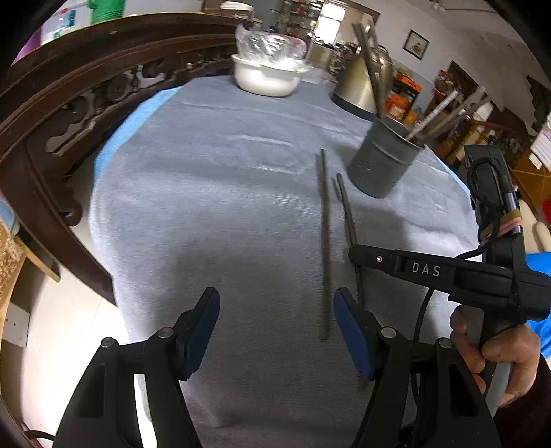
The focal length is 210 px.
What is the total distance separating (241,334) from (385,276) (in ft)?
0.522

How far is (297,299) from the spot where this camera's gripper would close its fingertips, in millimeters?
47

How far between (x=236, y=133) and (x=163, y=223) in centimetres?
18.4

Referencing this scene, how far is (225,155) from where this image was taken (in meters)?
0.251

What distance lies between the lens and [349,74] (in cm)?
42.5

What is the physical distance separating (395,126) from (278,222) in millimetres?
227

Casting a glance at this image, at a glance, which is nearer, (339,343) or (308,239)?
(339,343)

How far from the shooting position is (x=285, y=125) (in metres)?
0.337

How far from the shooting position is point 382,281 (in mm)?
201

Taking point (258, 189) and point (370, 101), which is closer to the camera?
point (258, 189)

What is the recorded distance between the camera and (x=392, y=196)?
294mm

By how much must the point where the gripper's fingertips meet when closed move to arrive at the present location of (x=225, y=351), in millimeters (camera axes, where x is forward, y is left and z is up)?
(4, 36, -48)

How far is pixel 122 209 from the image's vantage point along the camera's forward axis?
0.175 m

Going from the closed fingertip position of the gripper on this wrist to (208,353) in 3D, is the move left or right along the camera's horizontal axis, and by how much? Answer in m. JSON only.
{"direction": "left", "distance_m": 0.048}

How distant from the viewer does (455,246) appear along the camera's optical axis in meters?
0.272

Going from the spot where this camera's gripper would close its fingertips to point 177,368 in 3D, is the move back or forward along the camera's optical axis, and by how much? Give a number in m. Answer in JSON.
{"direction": "back", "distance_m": 0.072}

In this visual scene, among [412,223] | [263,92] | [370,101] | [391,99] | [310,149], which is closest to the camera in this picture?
[412,223]

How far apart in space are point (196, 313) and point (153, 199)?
0.154 meters

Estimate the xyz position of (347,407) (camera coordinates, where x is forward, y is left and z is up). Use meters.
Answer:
(0.124, -0.060, -0.140)

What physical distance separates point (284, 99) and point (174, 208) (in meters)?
0.398

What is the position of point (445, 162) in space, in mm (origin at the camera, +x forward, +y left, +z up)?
(2279, -2566, 1124)

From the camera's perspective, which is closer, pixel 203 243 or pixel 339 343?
pixel 339 343

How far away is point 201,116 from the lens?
0.299m

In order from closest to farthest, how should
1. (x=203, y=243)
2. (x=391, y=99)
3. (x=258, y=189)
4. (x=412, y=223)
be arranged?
(x=203, y=243), (x=258, y=189), (x=412, y=223), (x=391, y=99)

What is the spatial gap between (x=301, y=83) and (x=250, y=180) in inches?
22.03

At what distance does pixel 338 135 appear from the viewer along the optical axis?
36.8 centimetres

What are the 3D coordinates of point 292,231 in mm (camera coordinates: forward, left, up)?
(208, -17, 5)
